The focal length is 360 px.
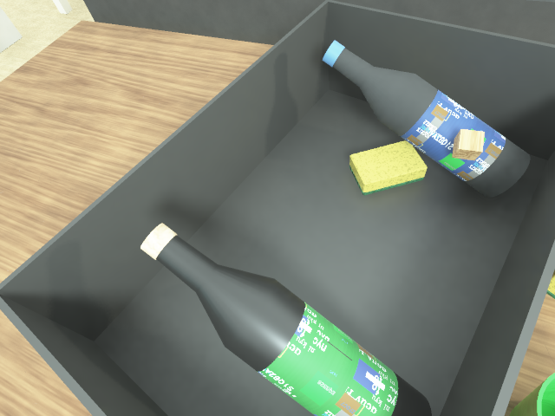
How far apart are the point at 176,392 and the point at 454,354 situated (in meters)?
0.32

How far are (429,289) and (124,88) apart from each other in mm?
744

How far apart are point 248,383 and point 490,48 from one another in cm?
53.2

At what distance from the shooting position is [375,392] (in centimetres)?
30.8

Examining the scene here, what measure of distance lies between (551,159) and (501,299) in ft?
0.90

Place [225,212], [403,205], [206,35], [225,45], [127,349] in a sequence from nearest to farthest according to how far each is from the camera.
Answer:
[127,349], [403,205], [225,212], [225,45], [206,35]

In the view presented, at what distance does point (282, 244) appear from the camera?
0.52 meters

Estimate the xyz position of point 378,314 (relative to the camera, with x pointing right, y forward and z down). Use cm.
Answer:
(12.5, 44.1, 13.2)

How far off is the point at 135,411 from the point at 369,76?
1.529ft

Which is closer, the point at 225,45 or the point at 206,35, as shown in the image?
the point at 225,45

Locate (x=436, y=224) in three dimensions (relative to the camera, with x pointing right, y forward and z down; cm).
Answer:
(22.5, 50.3, 2.3)

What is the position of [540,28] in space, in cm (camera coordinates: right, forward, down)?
(46.5, 62.8, -31.8)

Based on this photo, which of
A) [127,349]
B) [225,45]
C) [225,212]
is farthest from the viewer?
[225,45]

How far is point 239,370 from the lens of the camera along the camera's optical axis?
1.387 feet

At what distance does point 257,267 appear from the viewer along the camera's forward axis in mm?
499

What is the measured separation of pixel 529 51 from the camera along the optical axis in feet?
1.49

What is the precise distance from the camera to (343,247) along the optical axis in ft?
1.64

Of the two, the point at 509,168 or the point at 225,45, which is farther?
the point at 225,45

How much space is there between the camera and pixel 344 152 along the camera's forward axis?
604 millimetres

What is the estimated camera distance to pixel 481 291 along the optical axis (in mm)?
441

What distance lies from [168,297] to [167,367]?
3.57 inches

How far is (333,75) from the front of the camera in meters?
0.68
